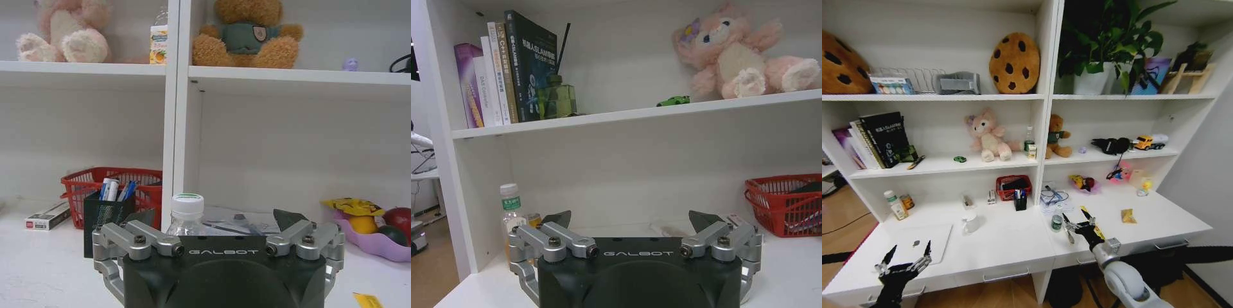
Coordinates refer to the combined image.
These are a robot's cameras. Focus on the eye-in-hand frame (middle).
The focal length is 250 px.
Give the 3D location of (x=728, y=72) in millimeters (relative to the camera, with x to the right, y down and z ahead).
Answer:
(277, -211, 628)

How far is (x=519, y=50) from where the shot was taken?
591mm

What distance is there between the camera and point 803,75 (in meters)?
0.527

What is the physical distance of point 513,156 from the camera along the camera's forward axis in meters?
0.814

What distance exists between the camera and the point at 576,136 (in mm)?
787

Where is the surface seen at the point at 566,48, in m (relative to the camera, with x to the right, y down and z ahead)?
(-0.155, -0.327, 0.756)

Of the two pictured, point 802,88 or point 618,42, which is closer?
point 802,88

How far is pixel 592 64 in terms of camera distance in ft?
2.481

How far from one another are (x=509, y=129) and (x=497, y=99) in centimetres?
10.3

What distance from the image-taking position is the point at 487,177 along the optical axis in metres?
0.682

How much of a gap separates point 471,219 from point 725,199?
704 mm

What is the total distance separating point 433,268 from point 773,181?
2.705 metres

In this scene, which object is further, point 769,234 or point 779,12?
point 779,12

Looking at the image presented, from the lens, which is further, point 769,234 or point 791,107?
point 791,107

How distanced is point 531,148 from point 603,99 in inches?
10.96

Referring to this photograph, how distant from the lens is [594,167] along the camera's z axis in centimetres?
79.6

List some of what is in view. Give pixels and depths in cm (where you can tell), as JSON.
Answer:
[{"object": "tiny green toy car", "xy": [673, 101]}, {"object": "pink plush", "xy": [738, 54], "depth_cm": 61.7}]

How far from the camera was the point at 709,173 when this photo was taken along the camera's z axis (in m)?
0.770
